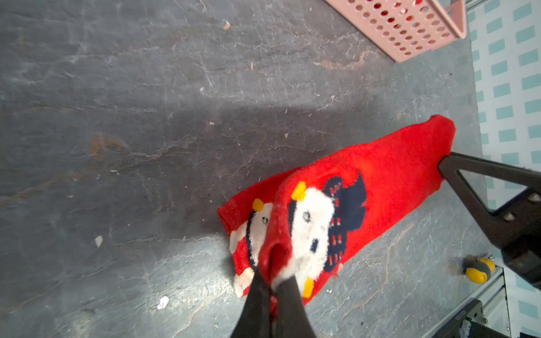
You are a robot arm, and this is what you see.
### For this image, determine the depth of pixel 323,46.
Estimated at 23.9 centimeters.

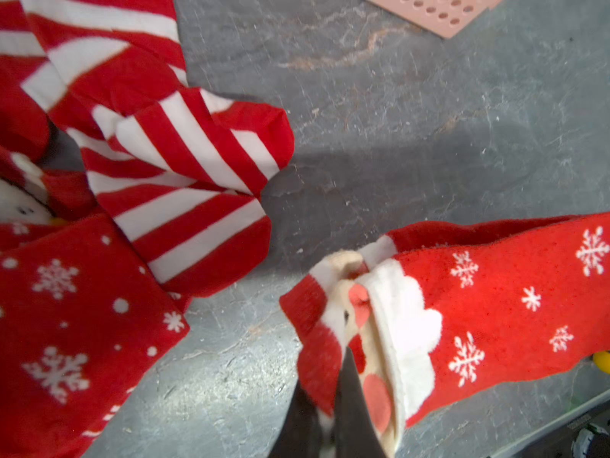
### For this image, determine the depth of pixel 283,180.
Estimated at 21.1 centimeters.

